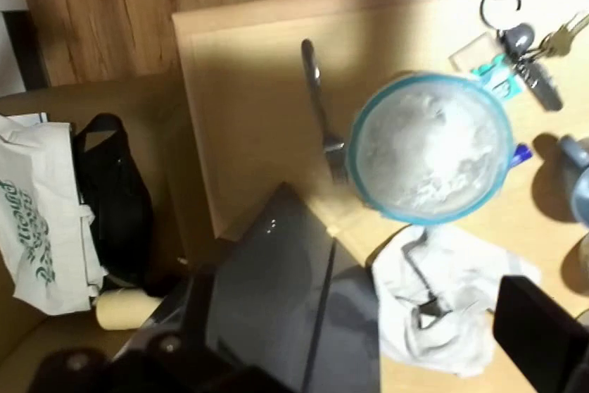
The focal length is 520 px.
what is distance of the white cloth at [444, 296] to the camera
About 62.4 centimeters

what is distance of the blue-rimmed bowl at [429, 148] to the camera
About 53.4 centimeters

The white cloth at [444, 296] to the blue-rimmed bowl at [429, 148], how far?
About 19.3 centimeters

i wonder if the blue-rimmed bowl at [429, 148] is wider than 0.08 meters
Yes

